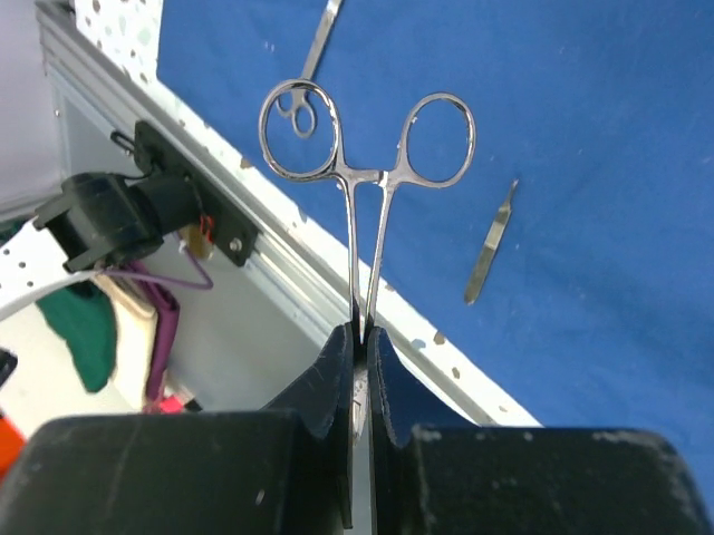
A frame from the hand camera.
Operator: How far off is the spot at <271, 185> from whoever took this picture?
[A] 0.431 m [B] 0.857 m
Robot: A
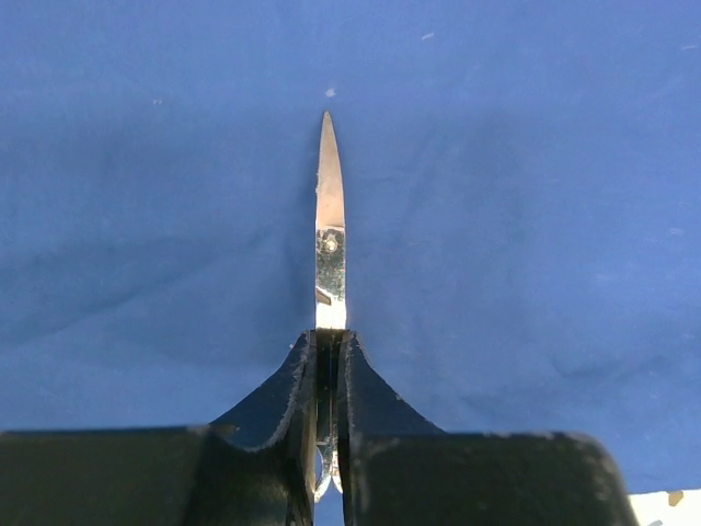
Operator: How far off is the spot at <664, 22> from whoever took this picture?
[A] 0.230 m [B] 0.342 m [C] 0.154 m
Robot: C
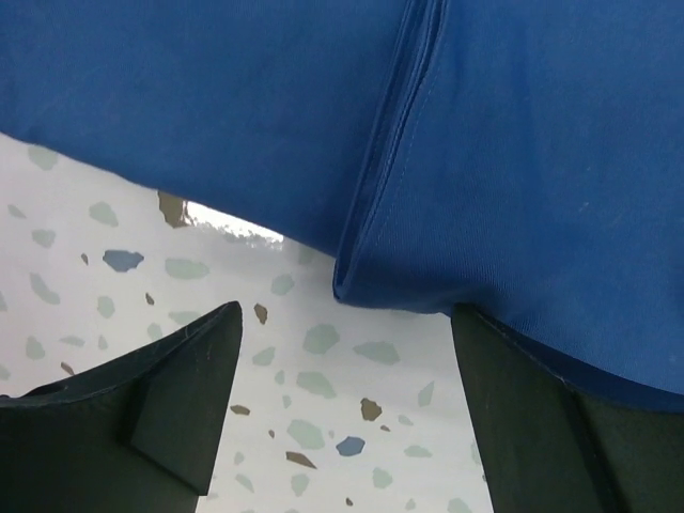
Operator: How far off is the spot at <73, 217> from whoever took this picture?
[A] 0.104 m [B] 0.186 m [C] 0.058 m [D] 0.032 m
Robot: B
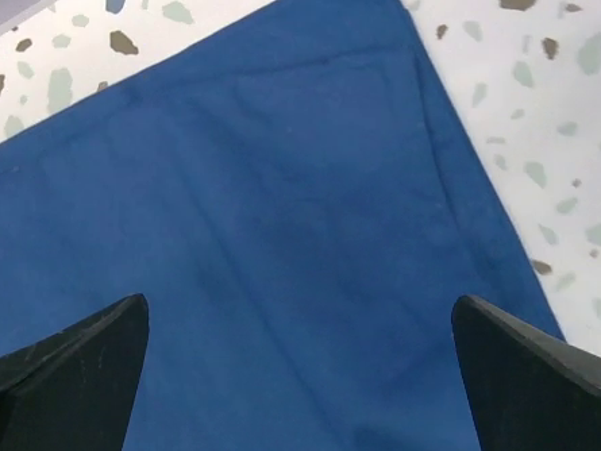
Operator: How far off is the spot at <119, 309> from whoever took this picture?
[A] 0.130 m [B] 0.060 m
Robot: A
